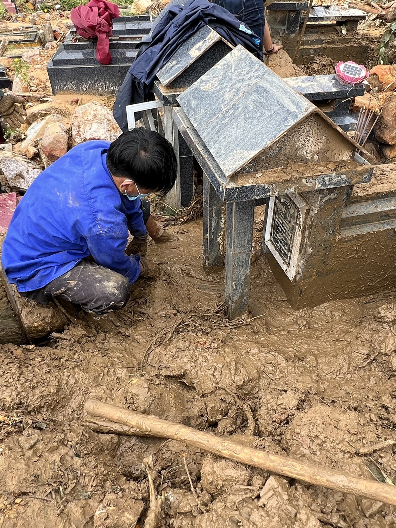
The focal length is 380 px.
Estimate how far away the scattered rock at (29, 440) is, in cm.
187.1
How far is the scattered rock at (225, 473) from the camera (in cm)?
183.6
